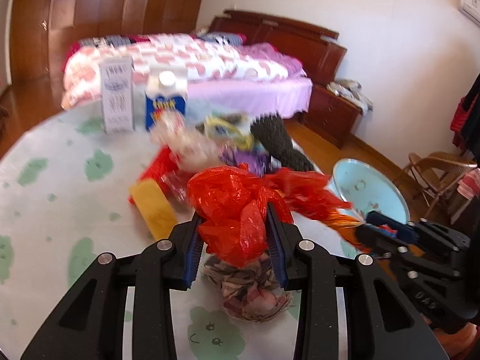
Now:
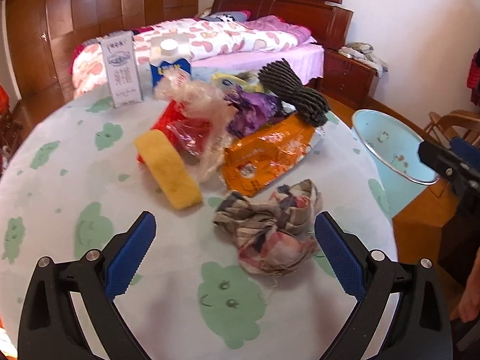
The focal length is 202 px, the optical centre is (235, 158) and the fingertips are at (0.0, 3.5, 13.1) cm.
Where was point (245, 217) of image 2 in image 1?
[230, 272]
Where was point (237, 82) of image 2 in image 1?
[230, 132]
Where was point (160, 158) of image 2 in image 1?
[156, 213]
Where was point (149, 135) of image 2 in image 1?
[144, 186]
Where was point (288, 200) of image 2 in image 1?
[268, 261]
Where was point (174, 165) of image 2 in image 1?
[168, 220]
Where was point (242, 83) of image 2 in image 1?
[235, 131]
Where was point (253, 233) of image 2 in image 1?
[236, 288]
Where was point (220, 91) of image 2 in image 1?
[215, 147]
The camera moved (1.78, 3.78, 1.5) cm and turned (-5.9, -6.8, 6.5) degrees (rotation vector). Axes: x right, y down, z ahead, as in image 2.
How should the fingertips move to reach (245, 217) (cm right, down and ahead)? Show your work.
Match in image 1: (230, 272)
Lens distortion: too large to triangulate
Depth ≈ 14.4 cm
Right of the camera ≈ 0.8 cm
Down from the camera ≈ 4.4 cm
From the fingertips = (right, down, depth) - fingertips = (0.8, 4.4, 14.4) - (0.0, 3.5, 13.1) = (0.8, 0.9, 1.3) cm
Between the fingers? maybe
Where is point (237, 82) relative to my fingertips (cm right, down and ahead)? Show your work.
Match in image 1: (230, 132)
Lens distortion: too large to triangulate
Depth ≈ 29.2 cm
Right of the camera ≈ 0.3 cm
Down from the camera ≈ -11.4 cm
From the fingertips = (right, down, depth) - fingertips = (0.3, -11.4, 29.2) - (0.0, 3.5, 13.1) = (0.3, -14.9, 16.1) cm
Between the fingers? no
